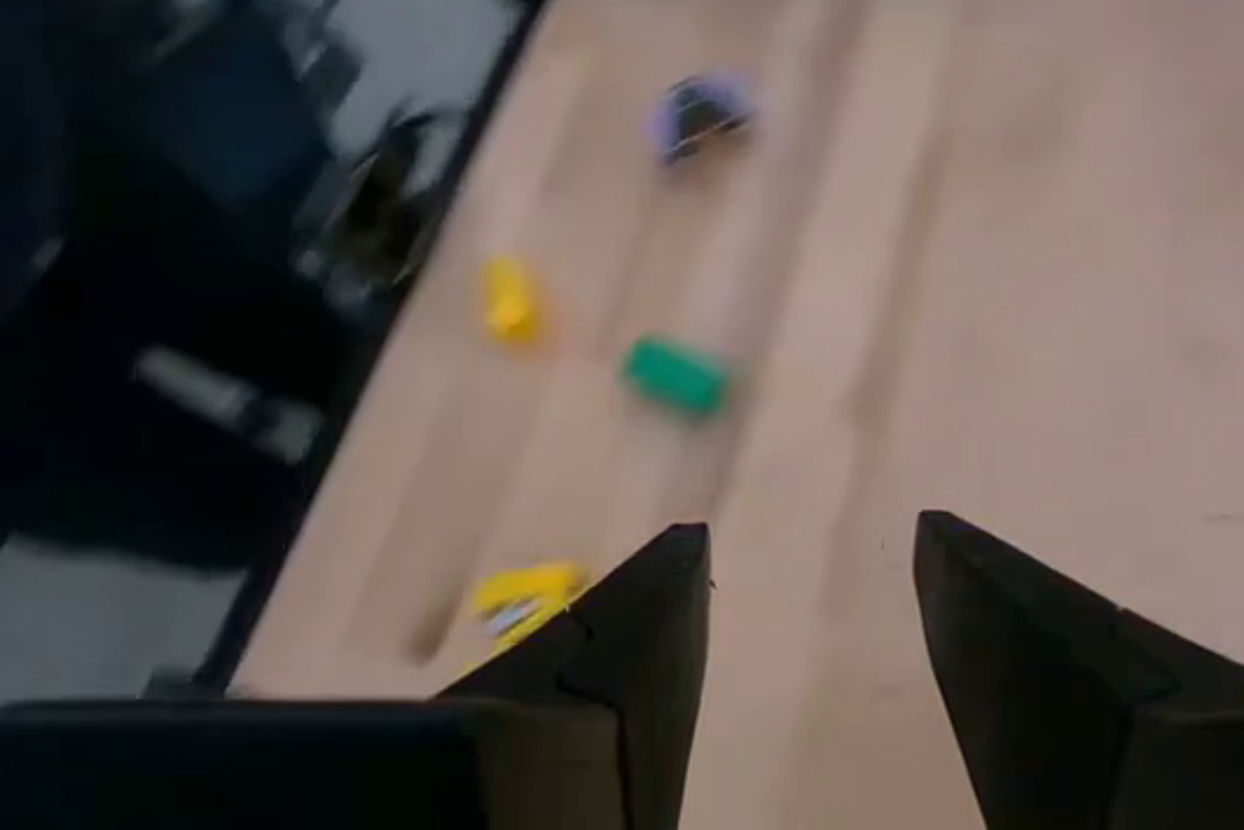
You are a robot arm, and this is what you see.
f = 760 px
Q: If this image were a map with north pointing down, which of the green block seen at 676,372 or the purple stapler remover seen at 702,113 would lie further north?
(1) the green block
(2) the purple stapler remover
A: 1
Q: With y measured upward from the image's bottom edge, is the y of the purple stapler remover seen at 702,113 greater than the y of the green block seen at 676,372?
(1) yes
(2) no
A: 1
